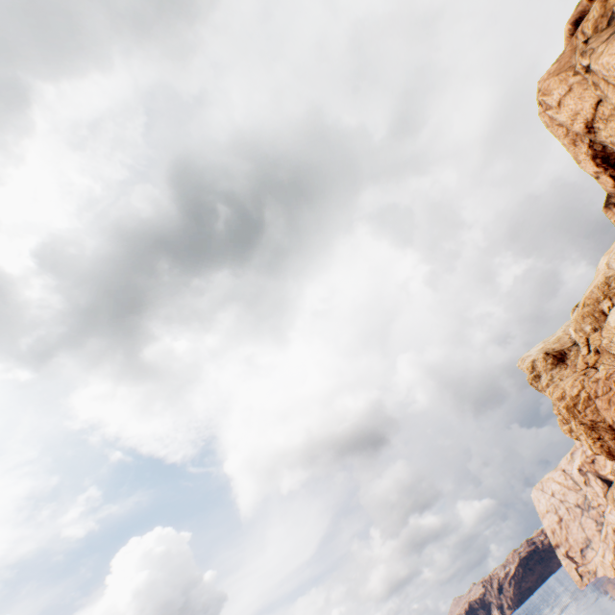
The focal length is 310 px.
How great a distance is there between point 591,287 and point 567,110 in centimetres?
5590

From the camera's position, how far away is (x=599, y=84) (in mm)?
11117

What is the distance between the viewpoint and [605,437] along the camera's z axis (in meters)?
48.1

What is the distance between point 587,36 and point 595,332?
58.1 m

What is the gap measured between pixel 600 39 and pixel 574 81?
143cm

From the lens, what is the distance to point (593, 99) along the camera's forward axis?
1258 centimetres

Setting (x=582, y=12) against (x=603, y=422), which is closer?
(x=582, y=12)

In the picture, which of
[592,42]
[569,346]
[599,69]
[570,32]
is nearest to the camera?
[599,69]

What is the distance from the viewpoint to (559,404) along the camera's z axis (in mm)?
55875

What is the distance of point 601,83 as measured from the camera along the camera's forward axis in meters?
11.0

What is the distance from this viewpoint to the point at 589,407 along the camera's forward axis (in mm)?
48562

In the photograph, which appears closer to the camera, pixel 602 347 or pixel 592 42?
pixel 592 42

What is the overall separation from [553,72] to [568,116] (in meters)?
2.48

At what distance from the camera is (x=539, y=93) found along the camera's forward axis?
14883 mm

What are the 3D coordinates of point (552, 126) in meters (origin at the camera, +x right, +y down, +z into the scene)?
(12.24, -9.07, 15.39)

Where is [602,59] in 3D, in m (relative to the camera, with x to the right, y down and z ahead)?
(9.80, -8.27, 10.23)

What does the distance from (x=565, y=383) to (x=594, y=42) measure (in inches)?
2414

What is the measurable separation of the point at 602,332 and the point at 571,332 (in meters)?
7.45

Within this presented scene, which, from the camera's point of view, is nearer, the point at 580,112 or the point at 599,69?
the point at 599,69

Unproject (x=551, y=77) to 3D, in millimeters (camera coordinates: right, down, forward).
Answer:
(11190, -10572, 14125)

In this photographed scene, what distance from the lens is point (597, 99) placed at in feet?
41.0

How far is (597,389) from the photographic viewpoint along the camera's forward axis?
1880 inches

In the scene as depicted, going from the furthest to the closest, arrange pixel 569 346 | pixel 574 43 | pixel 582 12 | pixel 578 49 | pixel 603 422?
pixel 569 346
pixel 603 422
pixel 582 12
pixel 574 43
pixel 578 49
